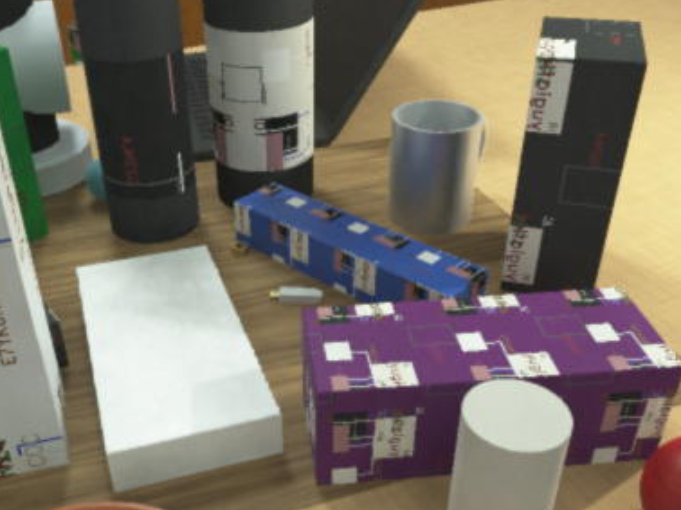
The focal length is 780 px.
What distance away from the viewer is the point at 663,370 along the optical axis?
40.6 centimetres

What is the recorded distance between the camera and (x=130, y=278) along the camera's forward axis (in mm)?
535

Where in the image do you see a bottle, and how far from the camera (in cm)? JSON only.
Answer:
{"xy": [132, 51], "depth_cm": 55.5}

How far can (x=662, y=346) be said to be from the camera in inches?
16.54

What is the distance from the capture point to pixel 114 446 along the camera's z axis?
39.7 centimetres

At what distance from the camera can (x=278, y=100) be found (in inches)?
24.91

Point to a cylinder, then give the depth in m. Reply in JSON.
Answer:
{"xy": [505, 476], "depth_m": 0.338}

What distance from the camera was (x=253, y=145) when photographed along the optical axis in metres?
0.649

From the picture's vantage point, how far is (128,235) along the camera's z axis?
0.634 meters
